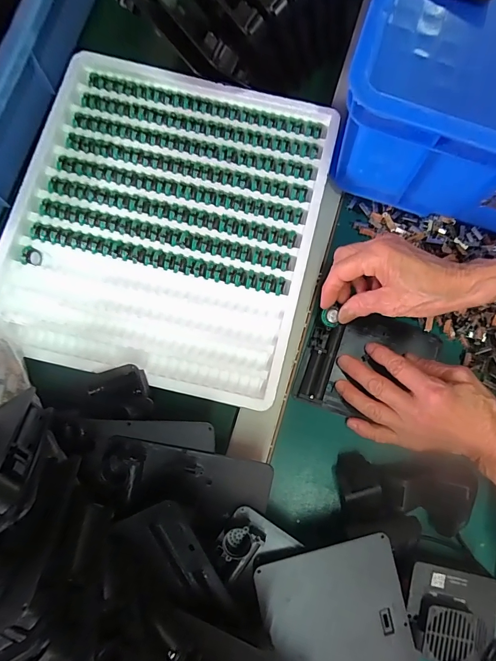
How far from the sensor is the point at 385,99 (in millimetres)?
291

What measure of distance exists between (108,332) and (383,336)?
0.274 metres

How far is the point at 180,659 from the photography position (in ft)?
0.699

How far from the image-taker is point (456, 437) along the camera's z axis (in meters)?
0.304

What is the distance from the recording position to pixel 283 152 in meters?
0.400

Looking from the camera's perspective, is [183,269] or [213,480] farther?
[183,269]

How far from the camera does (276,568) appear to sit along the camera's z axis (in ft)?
0.880

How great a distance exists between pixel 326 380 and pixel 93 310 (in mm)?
231

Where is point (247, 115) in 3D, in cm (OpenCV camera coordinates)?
(0.4, -22.4, 41.5)

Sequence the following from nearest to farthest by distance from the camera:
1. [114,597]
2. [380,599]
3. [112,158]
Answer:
[114,597], [380,599], [112,158]

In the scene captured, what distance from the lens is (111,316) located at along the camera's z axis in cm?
36.8

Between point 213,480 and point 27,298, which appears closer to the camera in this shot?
point 213,480

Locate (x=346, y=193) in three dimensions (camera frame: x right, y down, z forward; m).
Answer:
(0.110, -0.146, 0.404)

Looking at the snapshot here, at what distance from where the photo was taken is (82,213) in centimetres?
39.8

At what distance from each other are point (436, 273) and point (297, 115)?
0.237 meters

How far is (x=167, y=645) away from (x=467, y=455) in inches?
11.42

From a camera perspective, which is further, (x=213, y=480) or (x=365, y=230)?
(x=365, y=230)

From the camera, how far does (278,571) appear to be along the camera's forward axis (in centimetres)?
26.8

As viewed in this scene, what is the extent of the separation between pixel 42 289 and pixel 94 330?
0.220ft

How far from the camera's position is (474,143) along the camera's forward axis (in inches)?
11.10

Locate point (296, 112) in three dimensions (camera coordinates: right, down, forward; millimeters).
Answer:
(55, -225, 405)

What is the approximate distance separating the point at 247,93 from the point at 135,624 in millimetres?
466

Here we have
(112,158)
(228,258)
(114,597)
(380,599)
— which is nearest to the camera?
(114,597)
